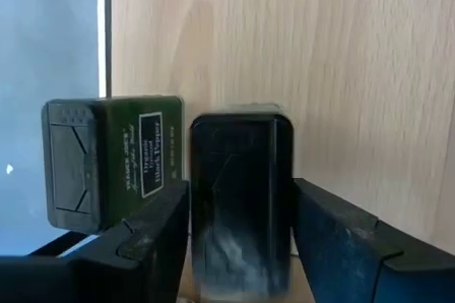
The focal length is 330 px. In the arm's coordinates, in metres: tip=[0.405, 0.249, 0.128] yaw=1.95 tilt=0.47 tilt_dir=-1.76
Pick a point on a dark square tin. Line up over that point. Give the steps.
Dark square tin: pixel (241, 189)
Where the gripper would land: (242, 193)
Offset right in the image ~ 0.003 m
Offset up in the image ~ 0.005 m
Image right, in the arm's axes = (cos(yaw), sin(yaw)) = (cos(1.95), sin(1.95)) = (-0.370, 0.929)
Image up, in the arm's axes = (-sin(yaw), cos(yaw)) = (-0.929, -0.370)
Move = offset right * image right + offset up * image up = 0.003 * (-0.370, 0.929) + 0.005 * (-0.929, -0.370) = (-0.006, 0.001) m
Goal = tip + move = (0.405, 0.249) + (-0.006, 0.001) = (0.399, 0.250) m
Length of the move = sqrt((-0.006)**2 + 0.001**2) = 0.006 m
Lined up to begin with (within 0.02 m)? 0.006 < 0.02, so yes
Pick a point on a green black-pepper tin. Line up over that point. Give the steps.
Green black-pepper tin: pixel (113, 162)
Where the gripper would land: (242, 193)
Offset right in the image ~ -0.059 m
Offset up in the image ~ 0.005 m
Image right, in the arm's axes = (cos(yaw), sin(yaw)) = (cos(1.95), sin(1.95)) = (-0.370, 0.929)
Image up, in the arm's axes = (-sin(yaw), cos(yaw)) = (-0.929, -0.370)
Move = offset right * image right + offset up * image up = -0.059 * (-0.370, 0.929) + 0.005 * (-0.929, -0.370) = (0.017, -0.057) m
Goal = tip + move = (0.405, 0.249) + (0.017, -0.057) = (0.422, 0.192) m
Length of the move = sqrt(0.017**2 + (-0.057)**2) = 0.059 m
Lined up to begin with (within 0.02 m)? 0.059 >= 0.02, so no
